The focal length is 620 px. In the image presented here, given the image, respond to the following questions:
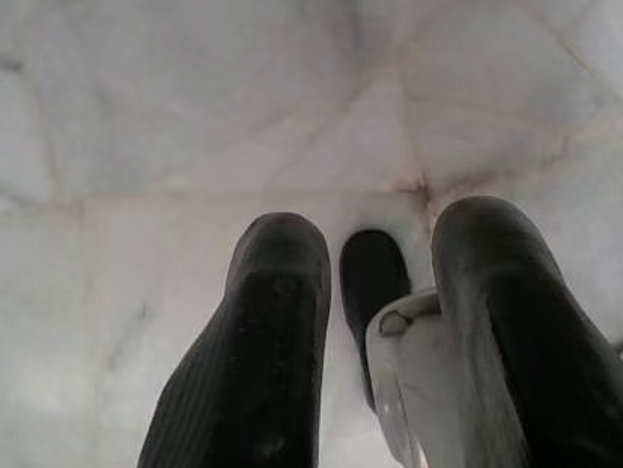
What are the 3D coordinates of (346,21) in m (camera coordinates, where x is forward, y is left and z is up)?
(0.637, -0.038, 0.225)

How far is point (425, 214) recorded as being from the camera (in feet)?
2.097

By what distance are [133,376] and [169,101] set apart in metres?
0.296

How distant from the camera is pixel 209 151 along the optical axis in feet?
2.122

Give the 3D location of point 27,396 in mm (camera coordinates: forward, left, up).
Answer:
(674, 304, -174)

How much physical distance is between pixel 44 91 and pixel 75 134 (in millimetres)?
58

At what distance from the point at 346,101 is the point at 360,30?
0.251 feet

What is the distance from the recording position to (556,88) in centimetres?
62.9

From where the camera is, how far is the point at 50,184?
2.162 feet

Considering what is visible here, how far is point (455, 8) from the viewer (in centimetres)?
63.1

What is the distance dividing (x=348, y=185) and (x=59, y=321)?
0.340 m

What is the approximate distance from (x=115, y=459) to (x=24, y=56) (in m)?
0.443

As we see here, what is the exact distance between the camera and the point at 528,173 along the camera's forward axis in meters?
0.633

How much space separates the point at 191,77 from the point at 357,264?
0.263 m

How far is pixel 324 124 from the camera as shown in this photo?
64.1 centimetres

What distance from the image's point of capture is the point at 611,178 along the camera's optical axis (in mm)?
630

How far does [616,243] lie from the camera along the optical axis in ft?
2.074

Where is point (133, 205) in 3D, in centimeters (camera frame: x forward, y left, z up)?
(65.5, 18.8, 3.1)
